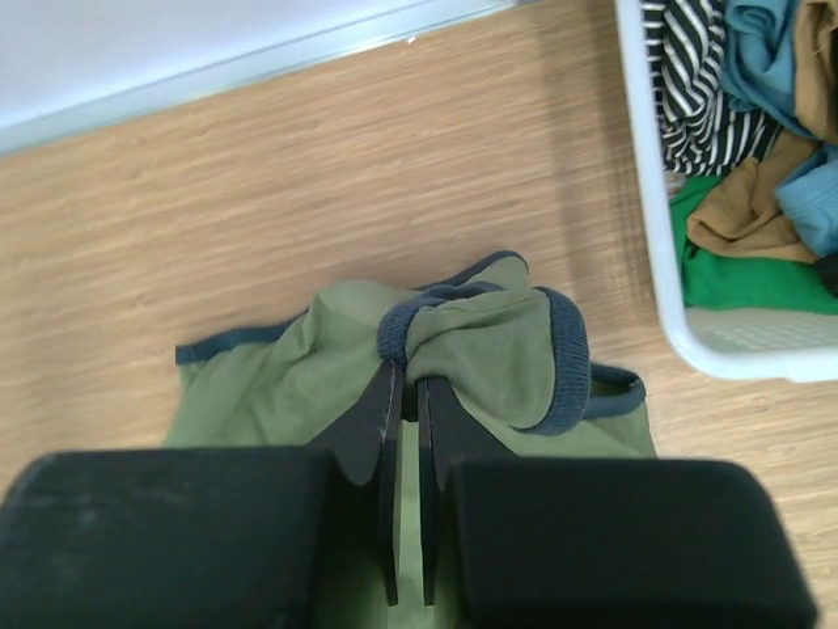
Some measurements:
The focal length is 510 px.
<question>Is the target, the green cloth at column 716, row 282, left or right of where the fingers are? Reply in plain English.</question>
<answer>Relative to the gripper, the green cloth at column 716, row 282 is on the right.</answer>
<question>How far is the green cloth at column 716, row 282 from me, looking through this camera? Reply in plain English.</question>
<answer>Relative to the camera, the green cloth at column 716, row 282 sits at a depth of 33.6 centimeters.</answer>
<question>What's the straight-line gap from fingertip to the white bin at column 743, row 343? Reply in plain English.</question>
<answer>Measured at the fingertips, my distance to the white bin at column 743, row 343 is 24.7 centimeters.</answer>
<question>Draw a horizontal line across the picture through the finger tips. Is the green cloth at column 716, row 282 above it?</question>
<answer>Yes.</answer>
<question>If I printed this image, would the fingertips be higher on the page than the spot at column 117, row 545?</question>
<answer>Yes.</answer>
